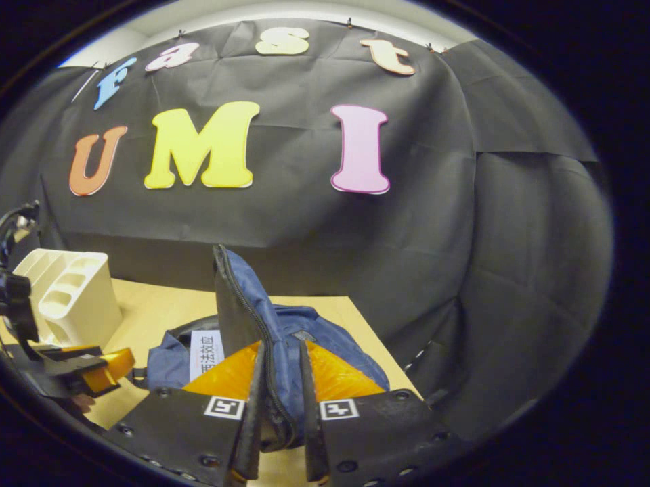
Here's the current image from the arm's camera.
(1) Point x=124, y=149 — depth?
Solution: 459 mm
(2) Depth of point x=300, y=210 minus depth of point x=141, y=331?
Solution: 244 mm
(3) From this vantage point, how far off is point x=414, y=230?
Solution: 649 mm
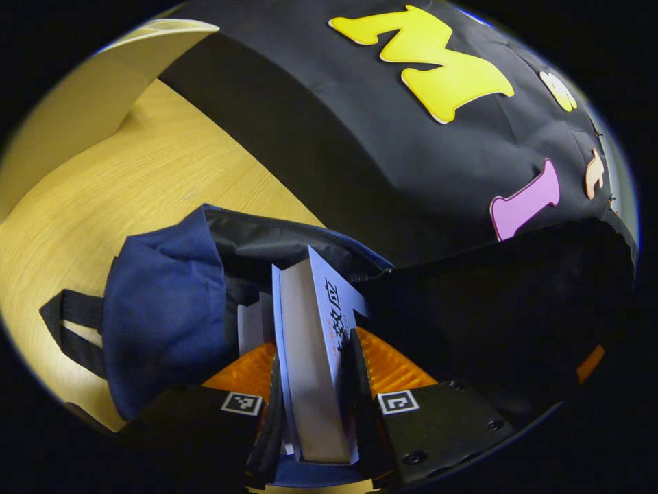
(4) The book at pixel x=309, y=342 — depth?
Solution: 114 mm
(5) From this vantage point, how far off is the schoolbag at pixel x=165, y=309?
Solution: 108 mm
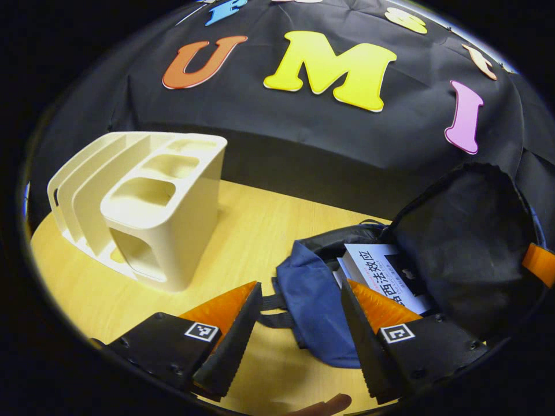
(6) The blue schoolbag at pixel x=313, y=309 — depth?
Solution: 197 mm
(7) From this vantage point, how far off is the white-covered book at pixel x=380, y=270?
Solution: 215 mm
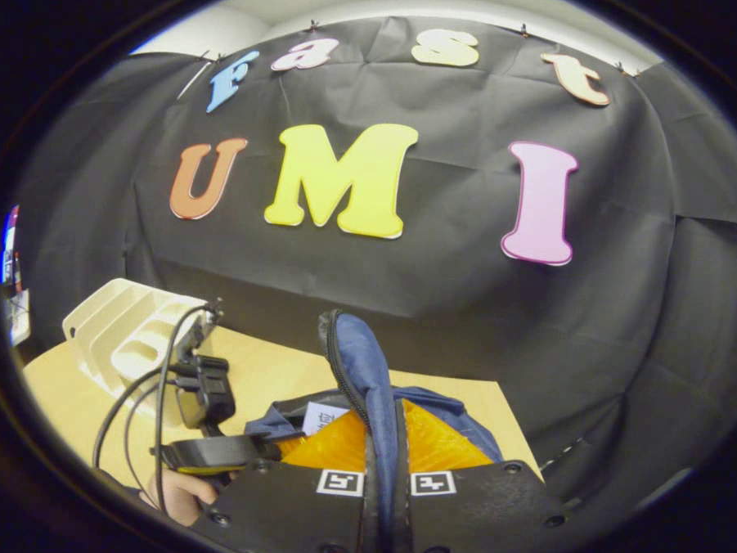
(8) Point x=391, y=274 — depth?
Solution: 578 mm
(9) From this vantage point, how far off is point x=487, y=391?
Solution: 569 mm
